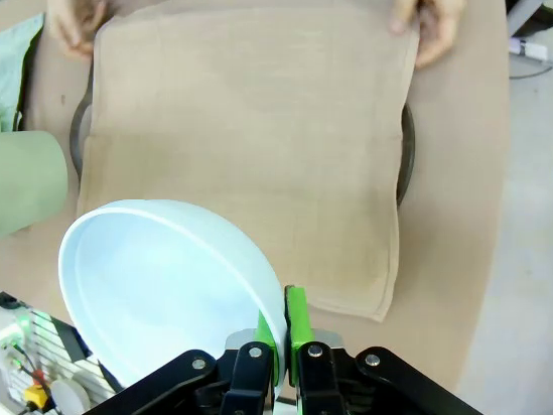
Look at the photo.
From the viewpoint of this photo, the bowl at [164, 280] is 164 mm away.
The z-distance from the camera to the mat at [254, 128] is 390 mm.
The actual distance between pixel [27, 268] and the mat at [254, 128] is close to 477 mm.
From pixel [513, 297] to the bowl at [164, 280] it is 1367 mm.
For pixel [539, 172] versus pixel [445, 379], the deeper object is pixel [539, 172].
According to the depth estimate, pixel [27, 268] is 533 mm from the camera.
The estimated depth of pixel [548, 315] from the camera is 1083 mm.
